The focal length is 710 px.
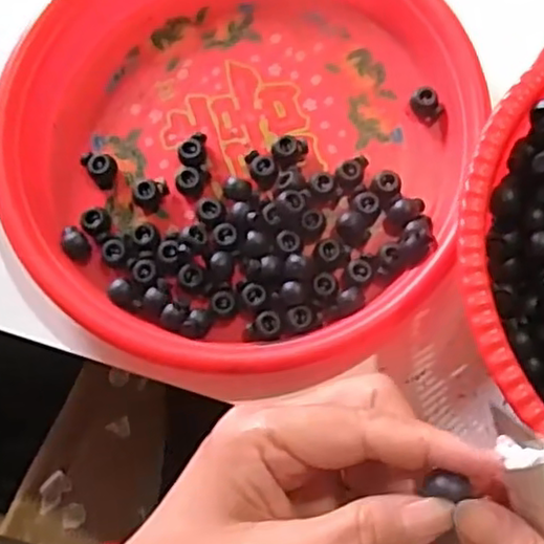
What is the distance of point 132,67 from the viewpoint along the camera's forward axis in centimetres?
41.6

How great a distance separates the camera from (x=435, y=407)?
35.5cm

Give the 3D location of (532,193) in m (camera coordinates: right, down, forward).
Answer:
(0.118, -0.035, 0.313)

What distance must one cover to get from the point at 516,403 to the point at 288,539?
114mm

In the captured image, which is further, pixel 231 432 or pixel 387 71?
pixel 387 71

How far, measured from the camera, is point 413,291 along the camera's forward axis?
34.5 cm

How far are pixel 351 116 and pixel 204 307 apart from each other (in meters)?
0.14

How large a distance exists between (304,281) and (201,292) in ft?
0.17

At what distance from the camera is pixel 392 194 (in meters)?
0.38

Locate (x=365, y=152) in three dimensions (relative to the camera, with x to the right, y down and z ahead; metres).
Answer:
(0.052, -0.065, 0.393)

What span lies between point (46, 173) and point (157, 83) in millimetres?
80

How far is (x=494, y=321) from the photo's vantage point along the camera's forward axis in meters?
0.28

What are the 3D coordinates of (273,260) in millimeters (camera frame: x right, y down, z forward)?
(1, -5, 367)

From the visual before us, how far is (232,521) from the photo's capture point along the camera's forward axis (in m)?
0.21

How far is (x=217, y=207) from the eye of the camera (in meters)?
0.38

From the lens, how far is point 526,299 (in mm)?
316

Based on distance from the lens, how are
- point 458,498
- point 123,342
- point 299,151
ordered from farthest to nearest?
point 299,151 → point 123,342 → point 458,498

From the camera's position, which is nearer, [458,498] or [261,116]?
[458,498]

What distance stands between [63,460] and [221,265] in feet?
1.04

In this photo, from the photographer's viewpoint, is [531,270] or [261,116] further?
[261,116]

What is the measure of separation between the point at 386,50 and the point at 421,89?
39 millimetres

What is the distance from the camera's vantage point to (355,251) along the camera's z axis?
374mm

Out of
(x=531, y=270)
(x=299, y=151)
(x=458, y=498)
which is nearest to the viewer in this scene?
(x=458, y=498)
